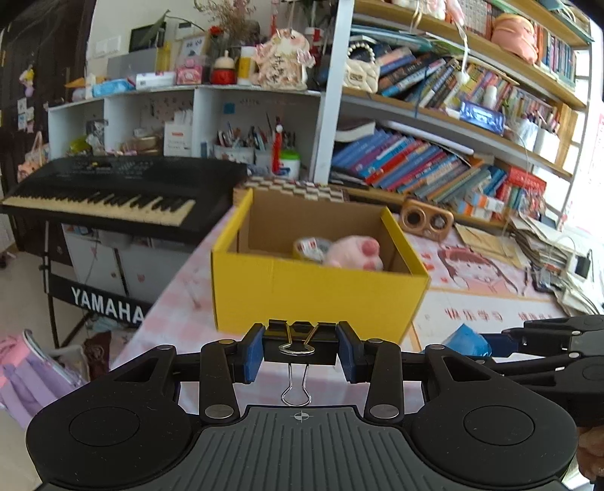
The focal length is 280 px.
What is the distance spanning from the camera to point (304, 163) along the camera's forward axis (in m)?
0.940

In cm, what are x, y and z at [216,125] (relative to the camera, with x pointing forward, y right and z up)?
(90.9, -31.4, 49.5)

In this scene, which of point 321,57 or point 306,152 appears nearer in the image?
point 321,57

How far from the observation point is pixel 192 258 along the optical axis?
18.08 inches

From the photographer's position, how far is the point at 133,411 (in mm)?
53

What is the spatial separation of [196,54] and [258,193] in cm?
75.4

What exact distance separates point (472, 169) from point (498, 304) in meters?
0.527

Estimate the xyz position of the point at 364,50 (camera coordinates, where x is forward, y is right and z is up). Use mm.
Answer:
(600, 168, 577)

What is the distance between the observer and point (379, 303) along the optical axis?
30.2 centimetres

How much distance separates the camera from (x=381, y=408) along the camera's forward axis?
0.200 feet

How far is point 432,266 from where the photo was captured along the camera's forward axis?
0.550 meters

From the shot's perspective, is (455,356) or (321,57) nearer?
(455,356)

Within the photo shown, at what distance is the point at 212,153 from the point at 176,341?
0.767 meters

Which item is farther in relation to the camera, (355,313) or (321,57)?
(321,57)

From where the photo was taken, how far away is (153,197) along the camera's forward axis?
2.036ft

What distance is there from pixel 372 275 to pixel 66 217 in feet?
2.454

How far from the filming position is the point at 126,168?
0.700 meters

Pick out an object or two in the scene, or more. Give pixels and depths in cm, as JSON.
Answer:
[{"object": "pink plush toy", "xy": [353, 253], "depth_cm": 36.9}, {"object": "black keyboard", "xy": [110, 193], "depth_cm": 61.9}, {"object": "wooden speaker", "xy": [427, 223], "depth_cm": 64.9}, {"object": "open yellow cardboard box", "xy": [317, 293], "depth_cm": 29.5}, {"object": "packet", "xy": [466, 340], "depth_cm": 17.5}, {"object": "black binder clip", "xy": [300, 346], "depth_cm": 12.8}]
